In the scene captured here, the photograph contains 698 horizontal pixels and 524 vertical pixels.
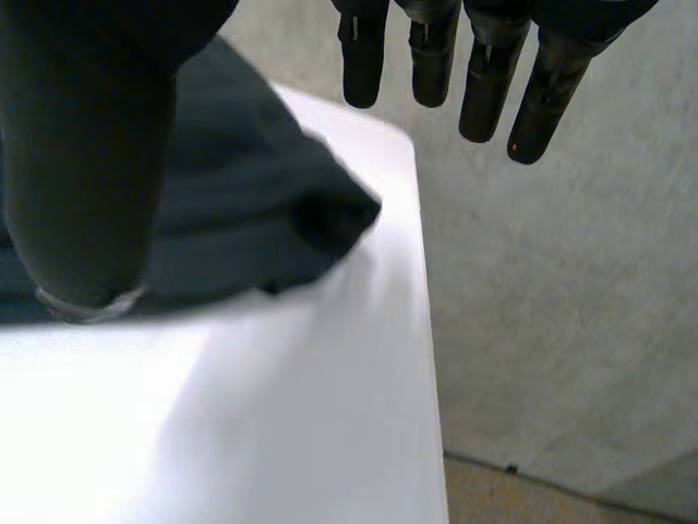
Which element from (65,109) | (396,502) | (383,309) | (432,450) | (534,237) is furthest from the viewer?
(534,237)

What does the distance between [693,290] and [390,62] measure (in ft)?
1.92

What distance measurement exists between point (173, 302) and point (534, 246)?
0.59 meters

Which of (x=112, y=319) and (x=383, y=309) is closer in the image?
(x=112, y=319)

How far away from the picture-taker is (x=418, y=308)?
0.26m

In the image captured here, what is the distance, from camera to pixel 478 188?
0.61 metres

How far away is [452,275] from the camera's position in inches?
27.53

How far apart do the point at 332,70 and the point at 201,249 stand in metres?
0.43

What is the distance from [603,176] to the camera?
582mm

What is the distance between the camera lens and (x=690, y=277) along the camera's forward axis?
65.4cm

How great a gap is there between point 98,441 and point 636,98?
63.9 centimetres

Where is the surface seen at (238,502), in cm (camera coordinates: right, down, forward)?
(-3.6, 8.1, 14.2)

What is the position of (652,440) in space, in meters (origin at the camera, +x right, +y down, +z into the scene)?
(0.630, 0.373, 0.871)

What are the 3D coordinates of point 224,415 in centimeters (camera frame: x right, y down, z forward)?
(-4.6, 6.0, 16.4)

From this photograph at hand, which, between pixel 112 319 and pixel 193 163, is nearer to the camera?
pixel 112 319

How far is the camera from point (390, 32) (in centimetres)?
51.4

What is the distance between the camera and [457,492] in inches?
35.57

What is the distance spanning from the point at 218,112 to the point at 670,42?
53.7cm

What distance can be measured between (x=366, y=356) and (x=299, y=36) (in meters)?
0.46

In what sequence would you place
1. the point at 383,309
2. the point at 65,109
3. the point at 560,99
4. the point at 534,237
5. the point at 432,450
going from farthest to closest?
the point at 534,237 > the point at 383,309 > the point at 432,450 > the point at 560,99 > the point at 65,109

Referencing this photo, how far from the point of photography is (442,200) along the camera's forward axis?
62.8 centimetres

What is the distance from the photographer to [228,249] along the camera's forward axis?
199 mm

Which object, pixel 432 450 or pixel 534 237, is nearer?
pixel 432 450
